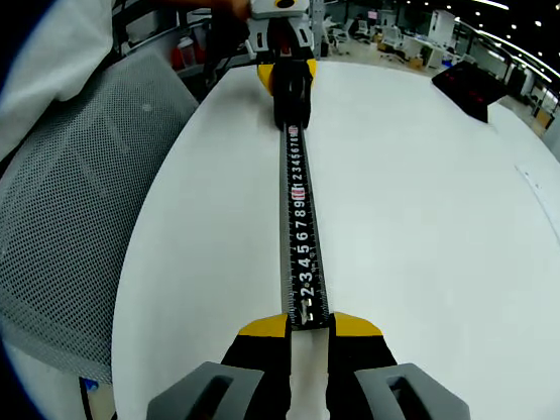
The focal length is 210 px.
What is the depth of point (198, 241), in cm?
15.4
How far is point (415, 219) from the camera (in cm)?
17.2
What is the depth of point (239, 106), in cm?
31.3
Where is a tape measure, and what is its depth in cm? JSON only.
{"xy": [304, 294], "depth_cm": 12.4}
